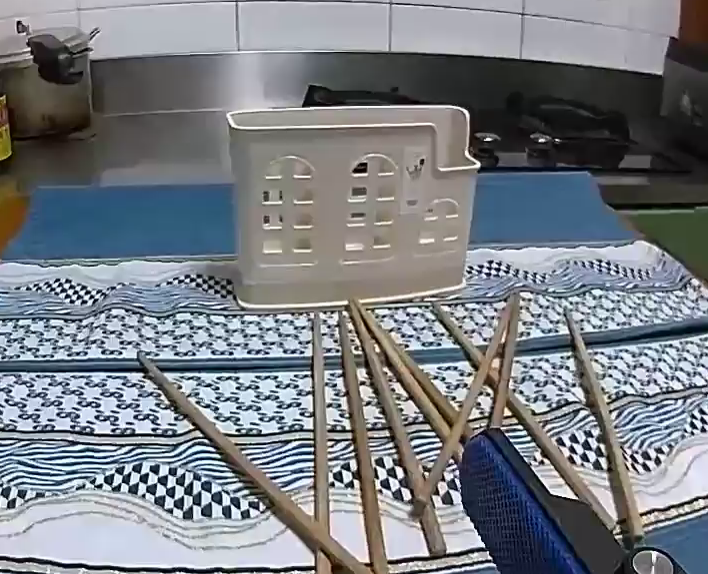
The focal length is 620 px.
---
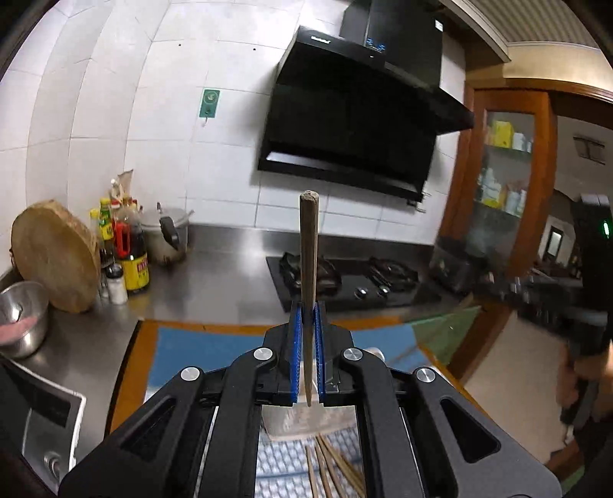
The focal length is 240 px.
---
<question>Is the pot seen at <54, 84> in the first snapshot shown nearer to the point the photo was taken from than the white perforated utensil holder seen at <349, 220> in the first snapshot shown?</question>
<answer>No.</answer>
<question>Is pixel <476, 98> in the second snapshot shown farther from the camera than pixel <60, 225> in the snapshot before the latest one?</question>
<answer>Yes.</answer>
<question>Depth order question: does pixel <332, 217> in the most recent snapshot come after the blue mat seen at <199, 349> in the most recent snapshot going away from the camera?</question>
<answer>Yes.</answer>
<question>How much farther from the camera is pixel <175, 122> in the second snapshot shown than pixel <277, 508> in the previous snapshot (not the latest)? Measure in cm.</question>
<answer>47.4 centimeters.</answer>
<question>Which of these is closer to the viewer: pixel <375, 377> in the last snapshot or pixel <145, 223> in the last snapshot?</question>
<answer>Pixel <375, 377> in the last snapshot.</answer>
